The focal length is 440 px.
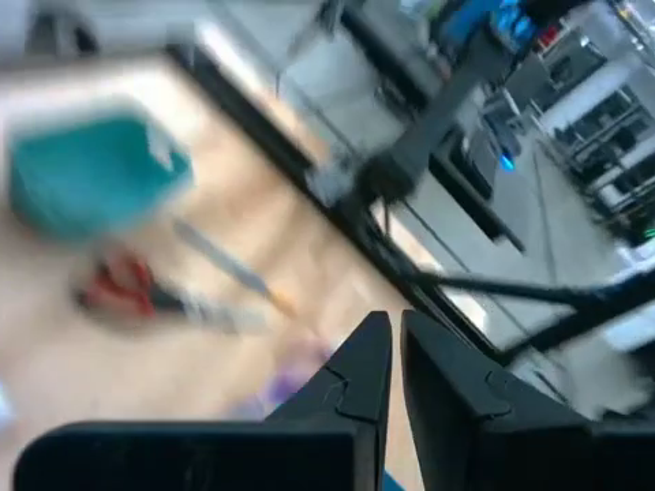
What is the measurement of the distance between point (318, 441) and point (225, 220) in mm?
540

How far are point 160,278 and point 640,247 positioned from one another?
5.140 meters

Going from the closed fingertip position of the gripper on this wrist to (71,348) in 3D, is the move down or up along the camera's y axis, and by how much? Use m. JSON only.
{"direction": "down", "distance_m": 0.062}

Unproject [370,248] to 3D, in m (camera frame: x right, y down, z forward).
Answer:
(0.070, 0.006, 0.706)

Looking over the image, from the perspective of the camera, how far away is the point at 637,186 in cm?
418.0

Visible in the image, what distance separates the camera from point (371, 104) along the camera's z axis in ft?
11.280

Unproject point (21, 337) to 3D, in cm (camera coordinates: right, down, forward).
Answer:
(-23.0, 7.0, 34.4)

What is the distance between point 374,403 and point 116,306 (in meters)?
0.394

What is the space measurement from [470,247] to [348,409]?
314.3 cm

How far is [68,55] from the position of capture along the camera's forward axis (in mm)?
532

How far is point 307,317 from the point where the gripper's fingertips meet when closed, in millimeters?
449

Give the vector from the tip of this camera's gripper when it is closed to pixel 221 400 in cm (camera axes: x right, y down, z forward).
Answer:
(-11.5, 12.4, 30.7)

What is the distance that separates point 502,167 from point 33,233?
1237 millimetres

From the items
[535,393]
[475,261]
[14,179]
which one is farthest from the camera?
[475,261]

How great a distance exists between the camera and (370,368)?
0.073 meters

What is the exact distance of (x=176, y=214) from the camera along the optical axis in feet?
1.681

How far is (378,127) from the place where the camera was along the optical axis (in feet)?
10.679

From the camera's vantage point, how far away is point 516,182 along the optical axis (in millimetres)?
1368

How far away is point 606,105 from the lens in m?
4.095

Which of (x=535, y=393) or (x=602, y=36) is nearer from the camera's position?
(x=535, y=393)

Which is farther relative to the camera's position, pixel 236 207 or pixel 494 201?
pixel 494 201

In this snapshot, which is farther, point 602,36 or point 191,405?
point 602,36

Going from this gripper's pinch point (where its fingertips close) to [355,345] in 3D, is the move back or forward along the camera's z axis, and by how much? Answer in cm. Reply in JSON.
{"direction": "back", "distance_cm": 2.5}

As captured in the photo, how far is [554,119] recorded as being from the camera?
14.289 feet

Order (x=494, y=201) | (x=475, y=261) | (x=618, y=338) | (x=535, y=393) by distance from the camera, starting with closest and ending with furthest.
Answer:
(x=535, y=393) < (x=494, y=201) < (x=475, y=261) < (x=618, y=338)

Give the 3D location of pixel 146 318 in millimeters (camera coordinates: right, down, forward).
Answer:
(-165, 67, 415)

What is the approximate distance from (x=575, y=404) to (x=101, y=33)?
3175 mm
